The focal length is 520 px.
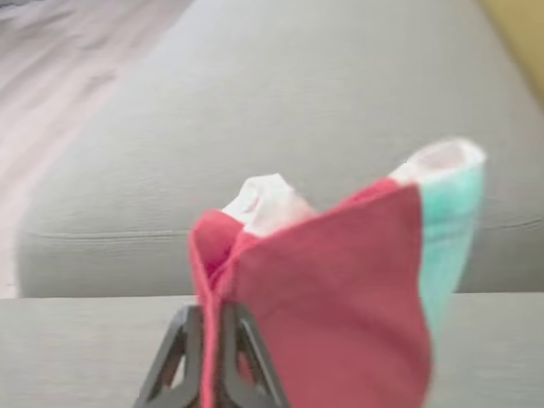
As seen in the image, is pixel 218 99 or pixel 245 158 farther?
pixel 218 99

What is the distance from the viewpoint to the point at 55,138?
60.83 inches

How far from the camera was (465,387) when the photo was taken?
254mm

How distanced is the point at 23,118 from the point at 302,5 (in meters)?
1.22

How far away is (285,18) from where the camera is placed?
85.0 centimetres

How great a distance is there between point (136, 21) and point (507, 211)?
2442mm

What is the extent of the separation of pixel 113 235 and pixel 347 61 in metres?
0.36

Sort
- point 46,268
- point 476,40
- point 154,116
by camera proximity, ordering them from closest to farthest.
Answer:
point 46,268 < point 154,116 < point 476,40

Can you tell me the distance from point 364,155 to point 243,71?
0.828 ft

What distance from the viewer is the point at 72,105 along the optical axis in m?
1.76

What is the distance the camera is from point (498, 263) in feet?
1.41

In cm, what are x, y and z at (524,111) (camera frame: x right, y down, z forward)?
(24.6, -8.8, 55.6)

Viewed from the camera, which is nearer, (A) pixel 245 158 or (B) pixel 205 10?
(A) pixel 245 158

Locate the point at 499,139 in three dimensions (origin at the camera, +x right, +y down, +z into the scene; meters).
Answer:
(0.203, -0.056, 0.505)

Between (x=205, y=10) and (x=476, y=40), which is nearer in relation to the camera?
(x=476, y=40)

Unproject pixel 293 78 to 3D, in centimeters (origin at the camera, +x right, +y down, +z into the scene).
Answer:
(2.3, -14.3, 63.4)

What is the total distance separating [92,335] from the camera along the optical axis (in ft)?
1.04

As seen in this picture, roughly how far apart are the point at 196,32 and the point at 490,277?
2.076 feet

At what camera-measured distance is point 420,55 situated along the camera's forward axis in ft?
2.19

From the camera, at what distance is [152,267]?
0.47m

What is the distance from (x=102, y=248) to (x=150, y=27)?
2.14 metres

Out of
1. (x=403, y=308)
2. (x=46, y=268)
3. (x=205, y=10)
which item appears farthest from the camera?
(x=205, y=10)

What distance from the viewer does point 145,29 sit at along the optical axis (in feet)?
7.85
